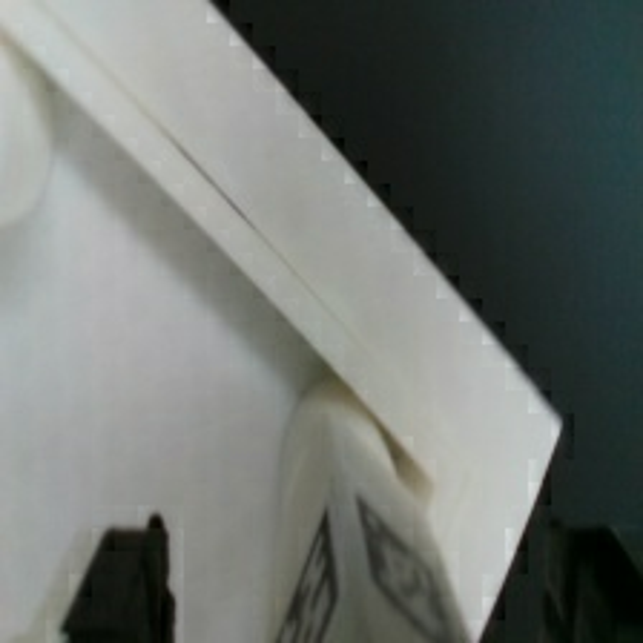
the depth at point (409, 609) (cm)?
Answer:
It's about 7.6 cm away.
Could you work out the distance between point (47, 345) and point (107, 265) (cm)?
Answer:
Best guess: 2.2 cm.
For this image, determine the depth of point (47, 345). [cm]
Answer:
Close to 13.4 cm.
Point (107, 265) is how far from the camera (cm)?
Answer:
13.3 cm or so.
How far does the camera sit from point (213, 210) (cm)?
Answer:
Somewhere near 11.0 cm.
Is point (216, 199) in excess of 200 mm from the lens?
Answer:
No
